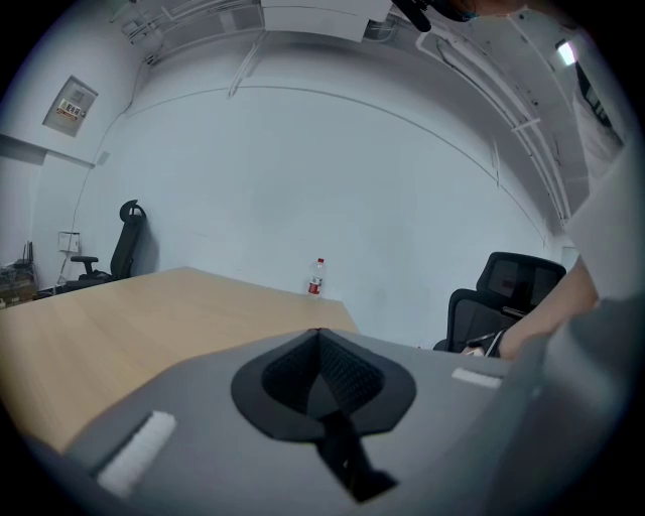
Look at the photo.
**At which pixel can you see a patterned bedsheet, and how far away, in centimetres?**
This photo doesn't show any patterned bedsheet.

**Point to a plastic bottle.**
column 316, row 278

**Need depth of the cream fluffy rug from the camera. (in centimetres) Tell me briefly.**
There isn't a cream fluffy rug in this view.

